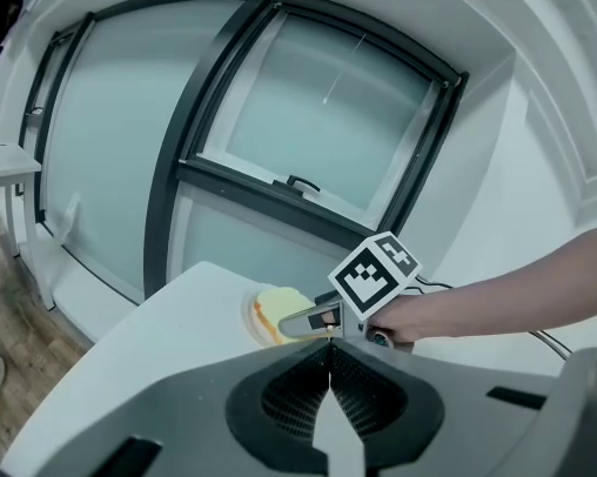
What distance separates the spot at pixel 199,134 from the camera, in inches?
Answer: Roughly 23.3in.
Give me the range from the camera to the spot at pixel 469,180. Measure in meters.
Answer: Depth: 0.332m.
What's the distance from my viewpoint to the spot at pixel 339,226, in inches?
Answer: Maybe 25.3in.
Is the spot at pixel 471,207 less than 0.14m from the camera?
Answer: no
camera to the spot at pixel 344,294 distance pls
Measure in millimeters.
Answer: Its depth is about 184mm.
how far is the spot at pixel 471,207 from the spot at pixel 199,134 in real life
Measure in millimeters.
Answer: Around 897mm.
